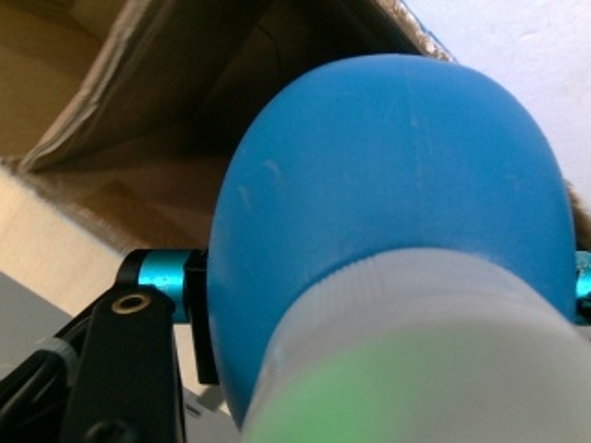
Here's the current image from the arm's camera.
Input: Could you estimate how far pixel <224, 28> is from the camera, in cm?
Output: Approximately 19.4 cm.
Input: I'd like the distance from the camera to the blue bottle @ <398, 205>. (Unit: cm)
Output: The depth is 7.9 cm.
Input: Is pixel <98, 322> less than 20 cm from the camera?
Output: Yep.
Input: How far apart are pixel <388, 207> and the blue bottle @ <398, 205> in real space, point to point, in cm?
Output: Close to 0.2 cm.
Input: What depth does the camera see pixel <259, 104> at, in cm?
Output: 26.5 cm or so.
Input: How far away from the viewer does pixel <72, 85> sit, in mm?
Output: Depth: 180 mm.
